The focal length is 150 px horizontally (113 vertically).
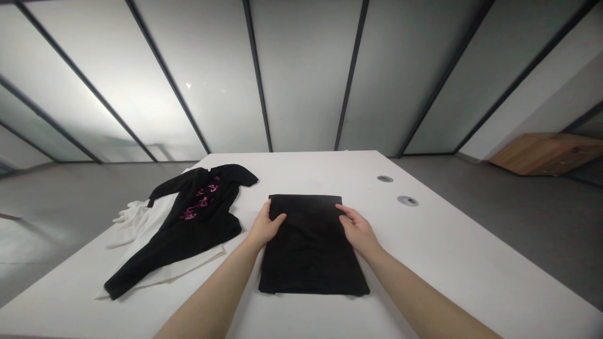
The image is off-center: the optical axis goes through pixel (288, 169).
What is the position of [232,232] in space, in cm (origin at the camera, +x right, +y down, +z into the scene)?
(-17.7, 26.2, 46.2)

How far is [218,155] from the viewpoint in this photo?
1036mm

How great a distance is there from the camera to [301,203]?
0.472 meters

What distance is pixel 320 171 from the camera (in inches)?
31.29

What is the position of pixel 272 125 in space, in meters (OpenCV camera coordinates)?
(-0.231, -0.865, 2.118)

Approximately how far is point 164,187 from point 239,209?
36.8cm

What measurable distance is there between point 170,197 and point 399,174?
3.438ft

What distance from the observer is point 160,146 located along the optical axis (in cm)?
260.7

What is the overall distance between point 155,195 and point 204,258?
0.423 m

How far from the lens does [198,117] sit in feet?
6.705

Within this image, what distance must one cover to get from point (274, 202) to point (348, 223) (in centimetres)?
22.7

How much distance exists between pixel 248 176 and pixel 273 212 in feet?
1.208

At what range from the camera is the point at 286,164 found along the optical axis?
0.866 m

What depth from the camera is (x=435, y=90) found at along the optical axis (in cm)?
170.2

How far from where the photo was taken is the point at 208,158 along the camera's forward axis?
3.261 ft

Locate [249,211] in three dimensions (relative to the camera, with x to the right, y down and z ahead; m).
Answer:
(-0.147, 0.206, 0.556)

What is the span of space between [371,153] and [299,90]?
1.401 metres

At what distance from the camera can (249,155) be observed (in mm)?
1001
